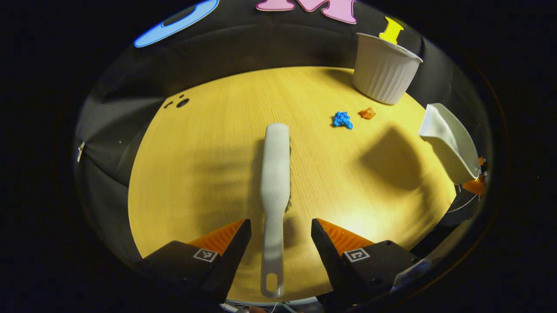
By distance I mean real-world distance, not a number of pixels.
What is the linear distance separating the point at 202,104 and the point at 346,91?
18.15 inches

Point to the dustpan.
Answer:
(450, 141)

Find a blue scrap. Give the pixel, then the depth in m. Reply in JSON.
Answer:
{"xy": [342, 120], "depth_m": 0.269}

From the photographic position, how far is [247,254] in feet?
0.53

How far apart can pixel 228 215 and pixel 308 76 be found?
1.763 ft

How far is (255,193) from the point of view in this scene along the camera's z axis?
0.702 ft

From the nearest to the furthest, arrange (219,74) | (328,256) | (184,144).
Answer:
1. (328,256)
2. (184,144)
3. (219,74)

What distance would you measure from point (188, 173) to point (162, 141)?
172 millimetres

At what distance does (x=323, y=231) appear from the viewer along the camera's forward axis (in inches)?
4.33

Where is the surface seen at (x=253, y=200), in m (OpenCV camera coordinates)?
(-0.040, 0.073, 0.208)

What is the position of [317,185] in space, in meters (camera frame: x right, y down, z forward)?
(0.063, 0.048, 0.217)

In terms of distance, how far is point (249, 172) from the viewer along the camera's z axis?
0.768ft

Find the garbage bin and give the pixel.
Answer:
(384,69)

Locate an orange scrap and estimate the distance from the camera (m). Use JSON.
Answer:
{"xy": [367, 113], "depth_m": 0.284}

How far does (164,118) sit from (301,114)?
44.6cm

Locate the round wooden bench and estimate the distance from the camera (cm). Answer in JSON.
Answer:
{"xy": [209, 143], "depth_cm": 27.4}

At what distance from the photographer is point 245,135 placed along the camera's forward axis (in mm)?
283

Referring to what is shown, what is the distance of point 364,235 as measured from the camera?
0.537 ft

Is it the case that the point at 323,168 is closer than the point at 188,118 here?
Yes

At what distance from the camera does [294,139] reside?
0.27m

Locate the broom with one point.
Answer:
(275, 174)

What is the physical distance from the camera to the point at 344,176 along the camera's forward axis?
22.2 centimetres

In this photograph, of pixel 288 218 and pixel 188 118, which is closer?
pixel 288 218
